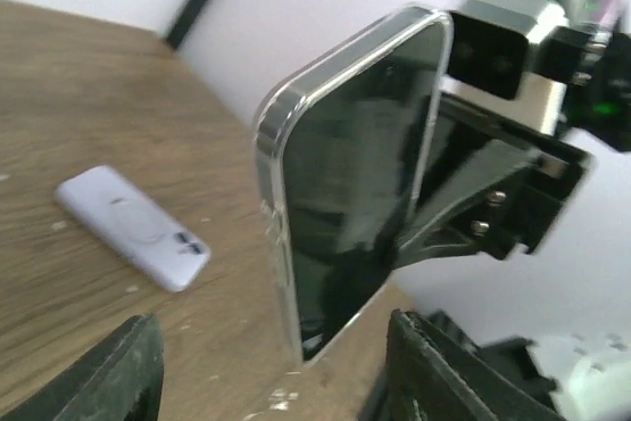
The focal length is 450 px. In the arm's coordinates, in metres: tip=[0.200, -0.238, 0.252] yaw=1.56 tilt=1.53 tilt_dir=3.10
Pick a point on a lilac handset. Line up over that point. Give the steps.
Lilac handset: at (133, 226)
Where the gripper would land: below the picture
Offset right in the picture: about -0.015 m
Offset up in the picture: about 0.291 m
Picture right, in the arm's axes = (cos(yaw), sin(yaw)) = (cos(1.56), sin(1.56)) = (0.011, 1.000)
Picture up, in the arm's axes = (-sin(yaw), cos(yaw)) = (-1.000, 0.011)
Move = offset right * picture right + offset up * picture up = -0.015 * (0.011, 1.000) + 0.291 * (-1.000, 0.011) = (-0.291, -0.012) m
Target = tip + move = (0.200, -0.238) + (-0.291, -0.012) = (-0.091, -0.250) m
Distance to move = sqrt((-0.291)^2 + (-0.012)^2) = 0.291 m
Lined up to begin with (within 0.02 m)? 0.291 >= 0.02, so no
